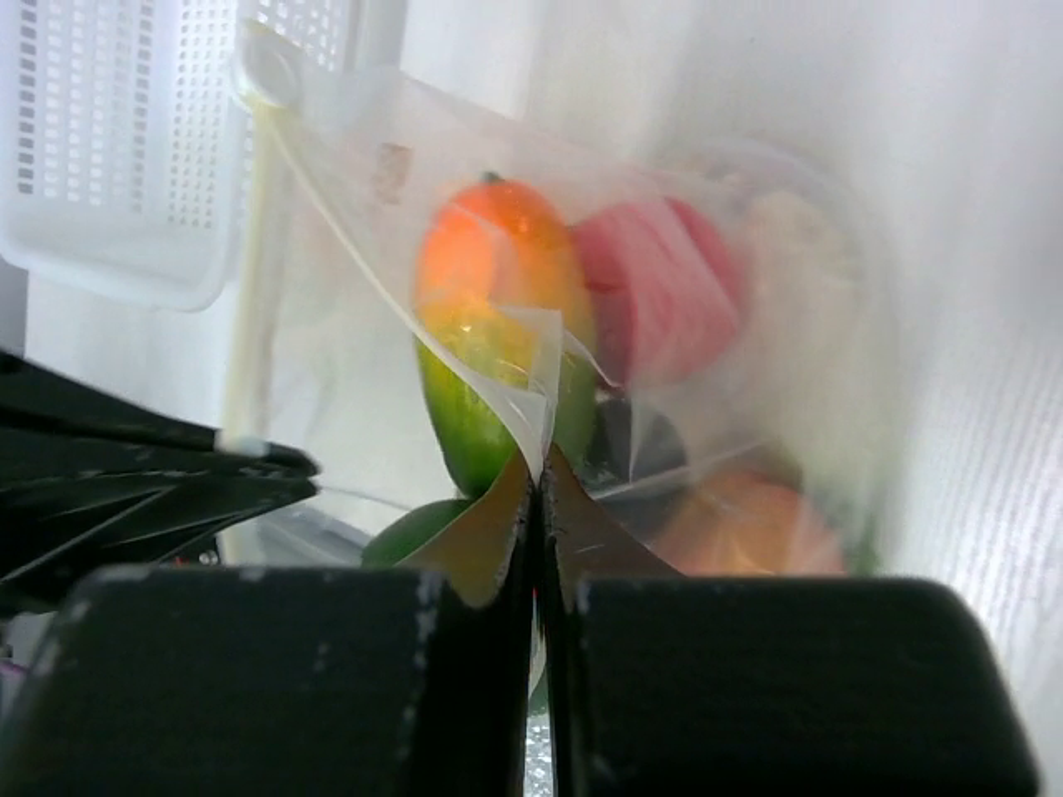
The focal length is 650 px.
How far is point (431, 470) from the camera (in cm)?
41.5
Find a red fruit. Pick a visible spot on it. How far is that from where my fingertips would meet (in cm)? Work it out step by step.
Where the fingertips would meet: pixel (533, 475), depth ~ 14.9 cm
Red fruit: pixel (661, 278), depth ~ 31.5 cm
Ahead = object depth - fingertip depth = 31.5 - 14.9 = 16.6 cm
Right of the fingertips ~ 6.1 cm
Down from the fingertips ~ -7.7 cm
Straight-line distance = sqrt(ahead**2 + right**2 + down**2) = sqrt(16.6**2 + 6.1**2 + (-7.7)**2) = 19.3 cm
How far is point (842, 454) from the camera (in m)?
0.297
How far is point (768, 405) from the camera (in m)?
0.313
